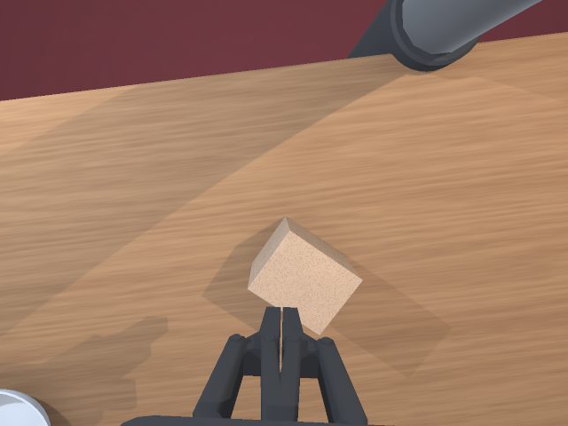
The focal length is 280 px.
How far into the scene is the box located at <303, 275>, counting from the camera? 24.3 centimetres.
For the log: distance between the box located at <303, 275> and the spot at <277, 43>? 109.6 centimetres.
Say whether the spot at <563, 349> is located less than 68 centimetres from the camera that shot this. Yep.
